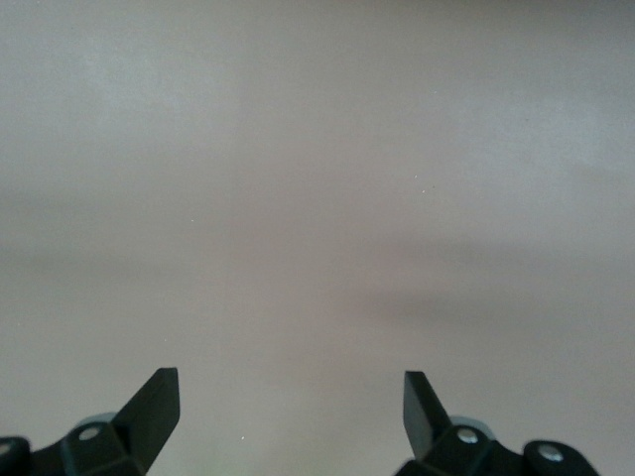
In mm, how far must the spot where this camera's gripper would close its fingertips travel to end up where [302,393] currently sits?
474

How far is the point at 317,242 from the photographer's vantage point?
0.546 m

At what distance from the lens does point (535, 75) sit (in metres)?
0.497

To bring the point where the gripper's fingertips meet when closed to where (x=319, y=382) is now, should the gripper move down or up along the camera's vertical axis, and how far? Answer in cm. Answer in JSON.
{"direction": "down", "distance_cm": 16.3}

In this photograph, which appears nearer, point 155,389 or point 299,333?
point 155,389

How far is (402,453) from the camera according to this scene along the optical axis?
62.8 centimetres

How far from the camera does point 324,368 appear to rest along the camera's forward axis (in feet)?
1.942

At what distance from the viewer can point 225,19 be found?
478 millimetres

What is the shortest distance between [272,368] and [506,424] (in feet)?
1.280

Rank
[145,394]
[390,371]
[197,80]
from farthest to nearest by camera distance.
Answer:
[390,371] > [197,80] > [145,394]

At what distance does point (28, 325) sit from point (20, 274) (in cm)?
8.1

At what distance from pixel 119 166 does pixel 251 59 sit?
228 mm

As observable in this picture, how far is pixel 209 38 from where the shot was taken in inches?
19.02

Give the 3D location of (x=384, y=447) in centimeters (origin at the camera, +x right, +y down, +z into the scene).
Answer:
(10.6, 34.2, 62.6)

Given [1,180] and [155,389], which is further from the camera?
[1,180]

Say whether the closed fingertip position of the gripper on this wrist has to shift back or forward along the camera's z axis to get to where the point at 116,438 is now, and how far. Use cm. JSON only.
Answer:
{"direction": "back", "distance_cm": 5.4}

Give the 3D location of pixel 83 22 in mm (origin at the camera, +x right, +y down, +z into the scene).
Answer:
(-296, -273, 477)

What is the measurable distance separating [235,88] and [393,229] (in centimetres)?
28.4

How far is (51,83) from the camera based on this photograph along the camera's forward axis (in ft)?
1.619

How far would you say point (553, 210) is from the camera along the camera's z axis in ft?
1.764

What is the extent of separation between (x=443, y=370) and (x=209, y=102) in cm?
51.7

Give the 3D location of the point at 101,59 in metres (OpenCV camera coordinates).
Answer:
(-0.280, -0.230, 0.487)

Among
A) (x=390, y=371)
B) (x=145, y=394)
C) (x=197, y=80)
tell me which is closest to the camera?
(x=145, y=394)

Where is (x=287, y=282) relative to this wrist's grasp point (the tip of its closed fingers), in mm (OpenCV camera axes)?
(-37, 2, 395)

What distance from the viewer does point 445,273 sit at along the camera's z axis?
558 millimetres

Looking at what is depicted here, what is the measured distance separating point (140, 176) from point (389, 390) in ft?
1.595

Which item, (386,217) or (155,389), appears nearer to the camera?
(155,389)
